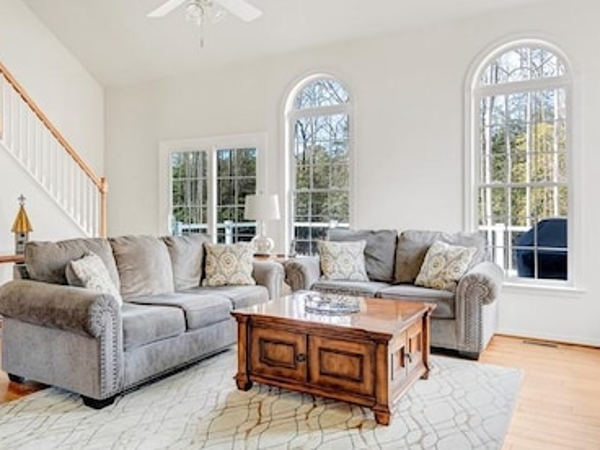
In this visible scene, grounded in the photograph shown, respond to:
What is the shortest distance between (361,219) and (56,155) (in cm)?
385

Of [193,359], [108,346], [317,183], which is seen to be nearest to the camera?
[108,346]

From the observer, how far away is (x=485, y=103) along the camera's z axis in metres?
5.48

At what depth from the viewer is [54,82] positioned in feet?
22.7

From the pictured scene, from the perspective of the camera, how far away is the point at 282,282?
503 centimetres

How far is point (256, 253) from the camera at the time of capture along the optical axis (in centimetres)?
569

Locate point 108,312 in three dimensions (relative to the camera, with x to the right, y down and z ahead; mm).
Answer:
(-1113, 508, 3004)

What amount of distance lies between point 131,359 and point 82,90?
5.38 meters

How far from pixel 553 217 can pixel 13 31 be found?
6.48 metres

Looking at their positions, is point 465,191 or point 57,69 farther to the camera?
point 57,69

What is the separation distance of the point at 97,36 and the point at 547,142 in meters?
5.32

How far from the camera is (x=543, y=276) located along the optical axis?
17.5ft

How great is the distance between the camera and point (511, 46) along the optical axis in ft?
17.5

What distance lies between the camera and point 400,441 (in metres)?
2.90

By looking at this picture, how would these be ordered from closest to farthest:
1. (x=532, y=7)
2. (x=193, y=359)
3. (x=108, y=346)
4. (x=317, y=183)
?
(x=108, y=346) → (x=193, y=359) → (x=532, y=7) → (x=317, y=183)

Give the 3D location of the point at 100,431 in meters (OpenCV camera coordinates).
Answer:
(-1.07, 1.10, 2.78)

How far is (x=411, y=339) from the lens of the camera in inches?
143

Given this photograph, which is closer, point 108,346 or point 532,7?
point 108,346

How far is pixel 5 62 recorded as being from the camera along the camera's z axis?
6.28 metres

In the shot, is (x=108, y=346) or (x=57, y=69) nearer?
(x=108, y=346)

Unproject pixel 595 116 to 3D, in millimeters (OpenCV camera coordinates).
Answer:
(2473, -932, 4993)

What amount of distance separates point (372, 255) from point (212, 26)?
10.3 feet

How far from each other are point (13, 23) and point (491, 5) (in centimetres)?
555
